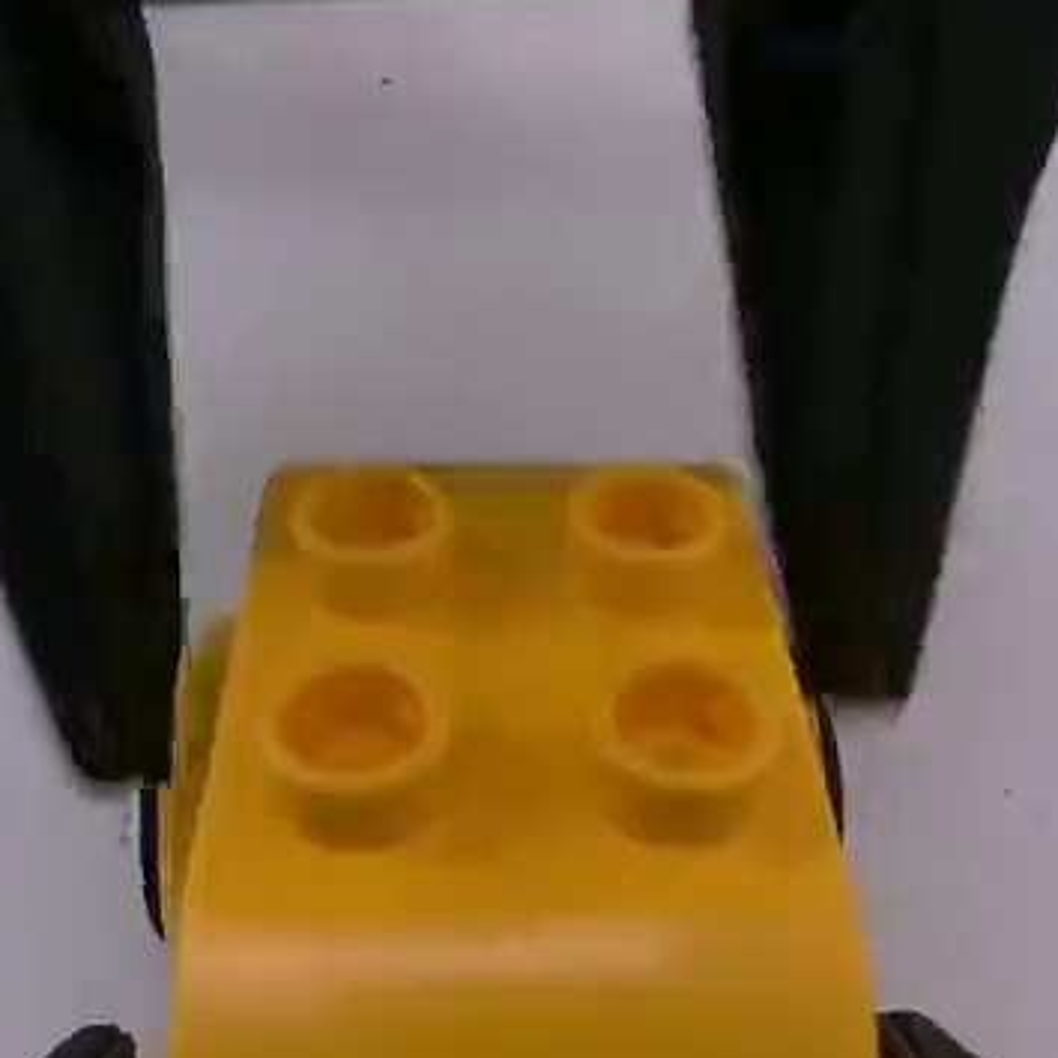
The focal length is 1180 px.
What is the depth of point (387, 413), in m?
0.189
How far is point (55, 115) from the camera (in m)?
0.074
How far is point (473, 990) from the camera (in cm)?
5.8
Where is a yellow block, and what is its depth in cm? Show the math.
Location: (524, 1017)
Edges: (180, 914), (853, 914)
Span in pixels = 853 - 180 = 673 px
Real span ≈ 3.5 cm
Depth = focal length * real span / span in pixels = 1180 * 3.5 / 673 = 6.1 cm
